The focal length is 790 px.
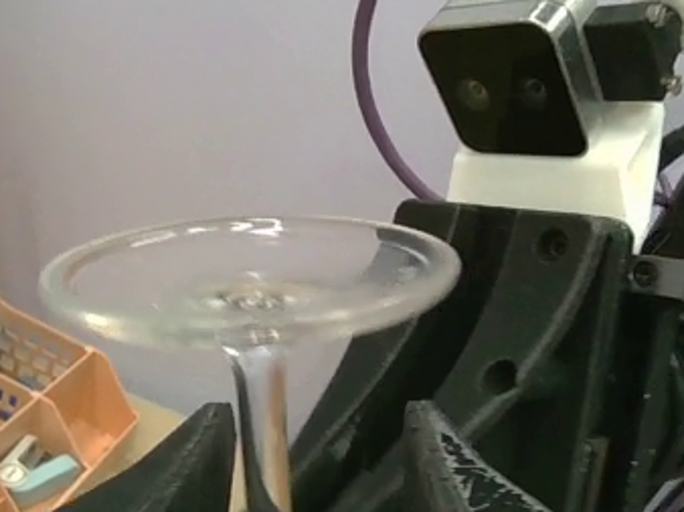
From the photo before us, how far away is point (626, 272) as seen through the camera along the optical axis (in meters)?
0.182

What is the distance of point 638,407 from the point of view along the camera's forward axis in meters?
0.188

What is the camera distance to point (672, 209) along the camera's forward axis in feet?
0.820

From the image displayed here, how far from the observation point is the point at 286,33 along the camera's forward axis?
27.60 inches

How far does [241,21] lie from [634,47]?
21.98 inches

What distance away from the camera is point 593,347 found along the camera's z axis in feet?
0.580

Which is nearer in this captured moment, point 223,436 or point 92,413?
point 223,436

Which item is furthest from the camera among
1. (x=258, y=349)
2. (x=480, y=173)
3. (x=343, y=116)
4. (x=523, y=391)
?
(x=343, y=116)

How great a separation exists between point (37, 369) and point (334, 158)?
34.3 centimetres

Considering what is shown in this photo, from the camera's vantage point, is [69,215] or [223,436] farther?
[69,215]

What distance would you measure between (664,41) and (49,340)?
65.5cm

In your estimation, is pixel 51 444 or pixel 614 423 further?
pixel 51 444

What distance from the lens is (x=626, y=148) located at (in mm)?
200

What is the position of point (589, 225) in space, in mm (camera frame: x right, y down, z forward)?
(56, -7, 175)

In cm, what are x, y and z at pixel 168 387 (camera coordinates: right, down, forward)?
(-18.6, 14.2, 84.9)

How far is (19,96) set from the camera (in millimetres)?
758

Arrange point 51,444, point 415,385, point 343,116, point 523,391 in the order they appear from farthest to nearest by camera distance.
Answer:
point 343,116 > point 51,444 > point 415,385 > point 523,391

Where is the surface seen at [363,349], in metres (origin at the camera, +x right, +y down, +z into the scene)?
(0.005, 0.023, 0.194)

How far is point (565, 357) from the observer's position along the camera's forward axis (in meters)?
0.180

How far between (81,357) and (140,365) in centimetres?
12.6

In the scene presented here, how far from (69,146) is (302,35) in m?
0.256

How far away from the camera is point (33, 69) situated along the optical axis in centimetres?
74.5

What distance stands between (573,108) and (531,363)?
0.224 ft
